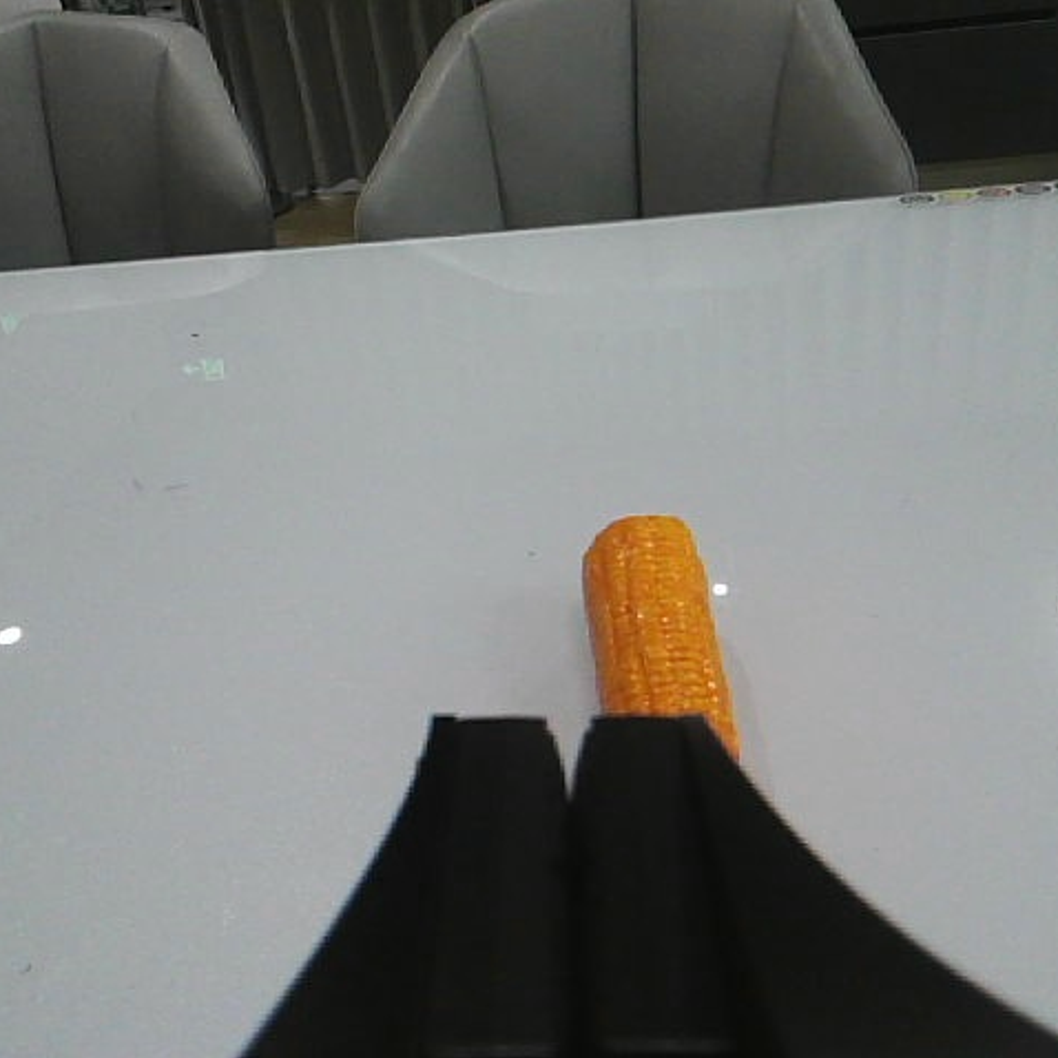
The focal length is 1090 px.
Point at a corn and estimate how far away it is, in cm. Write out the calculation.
Pixel: (654, 625)
Endpoints: (594, 652), (716, 630)
Size in the image = sqrt((716 - 594)^2 + (652 - 630)^2) = 124 px
Real size ≈ 3.9 cm
Distance from the camera = focal length * real size / size in the image = 1090 * 3.9 / 124 = 34.3 cm
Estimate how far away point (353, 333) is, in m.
0.70
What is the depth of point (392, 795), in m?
0.35
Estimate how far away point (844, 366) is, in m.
0.59
